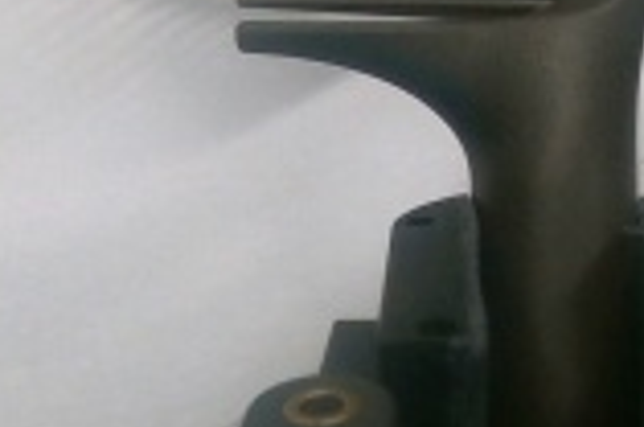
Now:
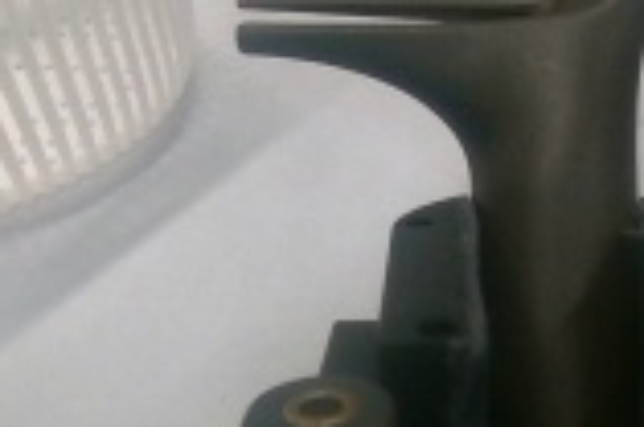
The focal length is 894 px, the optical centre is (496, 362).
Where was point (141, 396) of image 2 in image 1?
[401, 173]
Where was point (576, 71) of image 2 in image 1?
moved
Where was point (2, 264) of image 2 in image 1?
hidden
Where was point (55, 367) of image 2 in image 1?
[329, 135]
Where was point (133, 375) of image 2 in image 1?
[395, 155]
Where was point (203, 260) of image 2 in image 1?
hidden
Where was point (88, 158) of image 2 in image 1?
out of view
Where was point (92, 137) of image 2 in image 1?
out of view
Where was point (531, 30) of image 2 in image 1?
moved
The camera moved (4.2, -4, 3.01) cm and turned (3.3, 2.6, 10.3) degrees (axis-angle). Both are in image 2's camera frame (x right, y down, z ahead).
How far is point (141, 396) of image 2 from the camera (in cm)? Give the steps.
Match in image 1: (401, 173)
Lens distortion: small
Without the rotation = (401, 173) rotated by (-3.3, -2.6, -10.3) degrees = (333, 248)
Parallax in x = 333 - 141 = 192 px
Pixels from centre = 333 - 496 = -163 px
Depth = (focal length * move right - pixels from centre * move ahead) / parallax = (894 * 4.2 - (-163) * 3.01) / 192 = (3754.8 - (-490.63)) / 192 = 4245.43 / 192 = 22.1 cm
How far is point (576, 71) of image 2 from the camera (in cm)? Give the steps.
Match in image 1: it moved, so can't triangulate
Depth: about 9.2 cm
